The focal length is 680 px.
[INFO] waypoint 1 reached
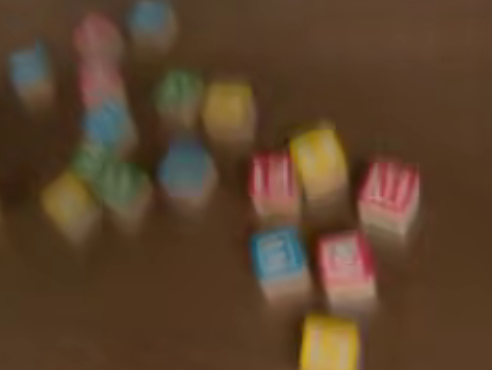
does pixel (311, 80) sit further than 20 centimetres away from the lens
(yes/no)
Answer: Yes.
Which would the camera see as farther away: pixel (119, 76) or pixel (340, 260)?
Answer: Pixel (119, 76).
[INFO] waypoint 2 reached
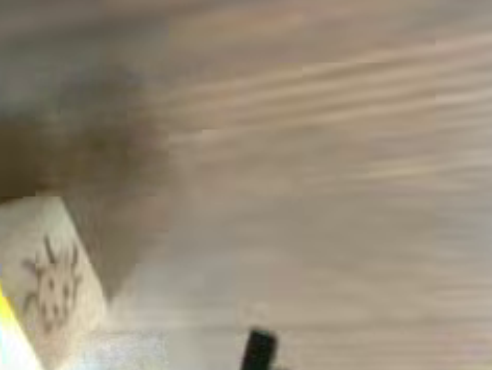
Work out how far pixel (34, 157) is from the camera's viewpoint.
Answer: 15 centimetres.
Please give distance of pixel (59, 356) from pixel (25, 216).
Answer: 3 centimetres.
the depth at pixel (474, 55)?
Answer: 12 centimetres.
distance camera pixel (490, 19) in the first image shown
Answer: 52 centimetres.
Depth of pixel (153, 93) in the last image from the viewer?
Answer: 13 centimetres.
